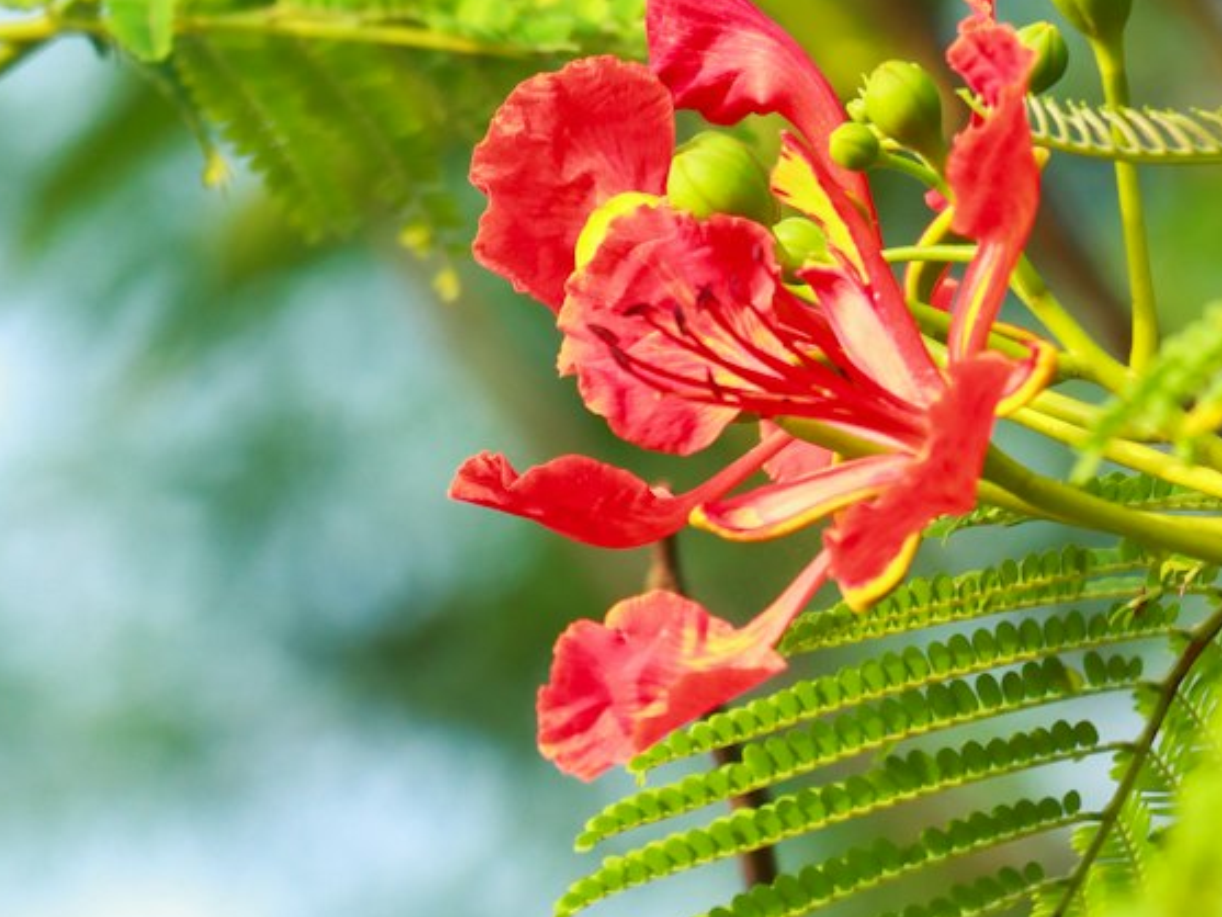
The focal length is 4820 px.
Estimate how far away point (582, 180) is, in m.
0.386
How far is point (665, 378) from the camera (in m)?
0.385
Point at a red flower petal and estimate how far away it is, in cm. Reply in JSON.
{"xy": [652, 672], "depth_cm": 38.0}
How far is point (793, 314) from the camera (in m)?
0.379
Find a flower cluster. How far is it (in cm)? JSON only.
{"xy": [742, 336], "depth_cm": 37.8}
